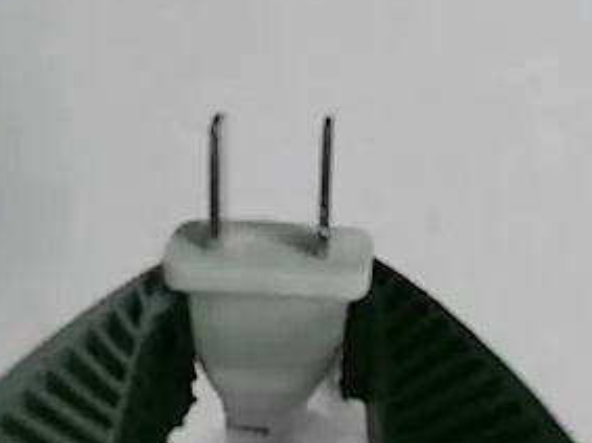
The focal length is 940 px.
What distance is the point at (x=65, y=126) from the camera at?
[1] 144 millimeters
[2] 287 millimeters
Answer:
[2]
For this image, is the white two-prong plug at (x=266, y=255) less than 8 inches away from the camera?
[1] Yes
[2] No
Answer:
[1]
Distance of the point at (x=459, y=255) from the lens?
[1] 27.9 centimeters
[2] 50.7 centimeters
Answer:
[1]
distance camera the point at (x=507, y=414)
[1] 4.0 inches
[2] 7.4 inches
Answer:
[1]
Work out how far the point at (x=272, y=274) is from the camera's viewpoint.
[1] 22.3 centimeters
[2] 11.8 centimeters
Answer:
[2]
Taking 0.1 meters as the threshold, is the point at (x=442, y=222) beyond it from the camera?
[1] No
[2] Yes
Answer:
[2]
